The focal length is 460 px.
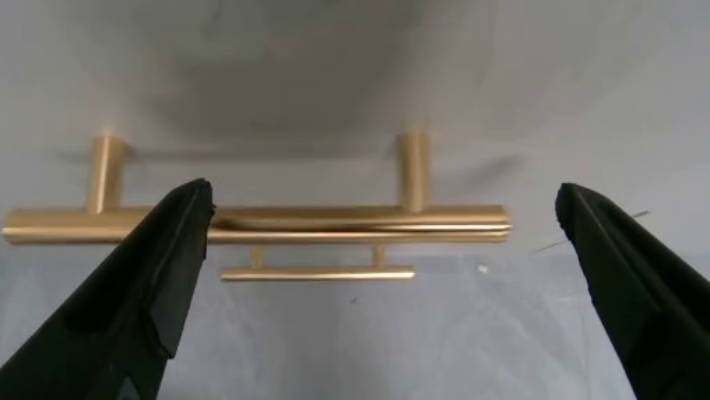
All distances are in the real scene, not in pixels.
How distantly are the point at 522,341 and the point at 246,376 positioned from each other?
294 millimetres

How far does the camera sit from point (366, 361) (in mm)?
483

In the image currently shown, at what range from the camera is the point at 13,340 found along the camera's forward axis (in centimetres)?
49.8

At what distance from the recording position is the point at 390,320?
1.617ft

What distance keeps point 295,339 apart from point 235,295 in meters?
0.08

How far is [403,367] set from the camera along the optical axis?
48.2 cm

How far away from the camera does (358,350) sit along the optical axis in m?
0.49

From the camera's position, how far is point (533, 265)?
50.5cm

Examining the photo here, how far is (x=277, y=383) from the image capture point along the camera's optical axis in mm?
480

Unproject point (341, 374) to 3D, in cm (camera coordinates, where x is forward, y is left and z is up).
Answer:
(48.1, 1.3, -18.3)

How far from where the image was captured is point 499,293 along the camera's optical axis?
49.9 cm

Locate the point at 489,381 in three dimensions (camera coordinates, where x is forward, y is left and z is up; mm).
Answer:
(477, -142, -189)

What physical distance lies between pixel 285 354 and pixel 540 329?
0.895 ft

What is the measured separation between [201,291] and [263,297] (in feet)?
0.23
